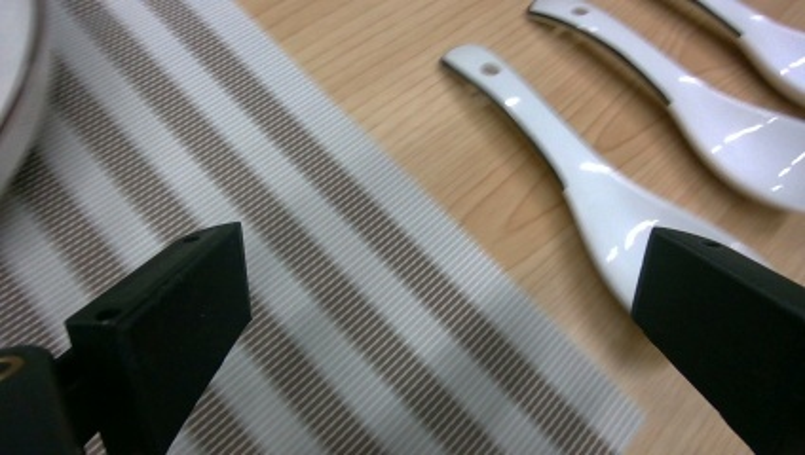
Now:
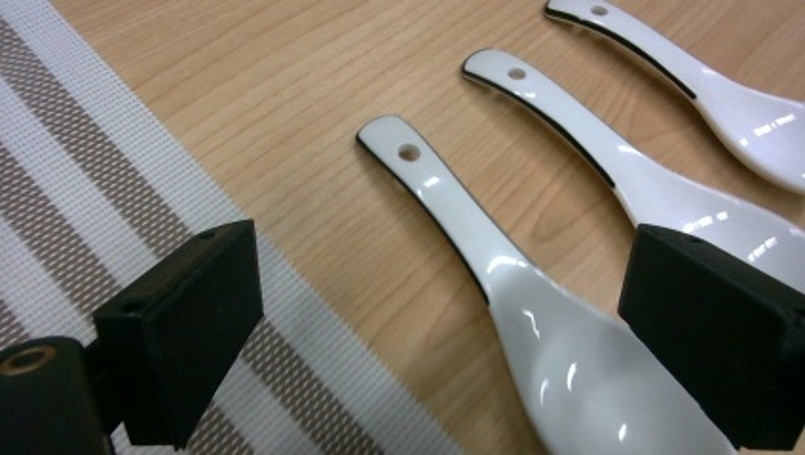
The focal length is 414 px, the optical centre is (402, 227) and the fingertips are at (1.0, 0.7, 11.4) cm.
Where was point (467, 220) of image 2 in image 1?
[544, 122]
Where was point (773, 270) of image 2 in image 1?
out of view
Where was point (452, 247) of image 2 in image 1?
[532, 147]
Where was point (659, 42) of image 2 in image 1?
out of view
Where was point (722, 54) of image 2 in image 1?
[768, 2]
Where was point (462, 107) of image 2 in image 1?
[529, 42]
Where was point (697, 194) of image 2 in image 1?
[746, 112]
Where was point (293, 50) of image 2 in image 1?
out of view
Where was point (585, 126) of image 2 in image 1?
[643, 53]
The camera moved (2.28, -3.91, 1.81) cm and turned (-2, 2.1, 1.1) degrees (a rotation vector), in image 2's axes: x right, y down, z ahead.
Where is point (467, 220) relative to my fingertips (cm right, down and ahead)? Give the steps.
Match in image 1: (544, 122)
Lens distortion: small
Without the rotation = (544, 122) rotated by (2, -2.1, -1.1) degrees = (526, 105)
Shift in y = 105 - 220 = -115 px
Pixels from centre = 105 - 227 = -122 px
Depth = (focal length · move down - pixels from centre · move ahead) / shift = (414 · (-3.91) - (-122) · 1.81) / (-115) = (-1618.74 - (-220.82)) / (-115) = -1397.92 / (-115) = 12.2 cm
Right of the camera = (x - centre x) · depth / focal length = (467 - 402) · 12.2 / 414 = 1.9 cm
Down from the camera = (y - centre y) · depth / focal length = (220 - 227) · 12.2 / 414 = -0.2 cm
From the fingertips = (right, down, depth) - fingertips = (1.9, -0.2, 12.2) - (1.0, 0.7, 11.4) = (0.9, -0.9, 0.8) cm
Between the fingers? maybe
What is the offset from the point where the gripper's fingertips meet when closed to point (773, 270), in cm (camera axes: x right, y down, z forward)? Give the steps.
Match in image 1: out of view, so can't triangulate
Depth ≈ 12.4 cm
Right of the camera = (x - centre x) · depth / focal length = (773 - 402) · 12.4 / 414 = 11.1 cm
Down from the camera = (y - centre y) · depth / focal length = (270 - 227) · 12.4 / 414 = 1.3 cm
From the fingertips = (right, down, depth) - fingertips = (11.1, 1.3, 12.4) - (1.0, 0.7, 11.4) = (10.1, 0.6, 1.0) cm
Between the fingers? no
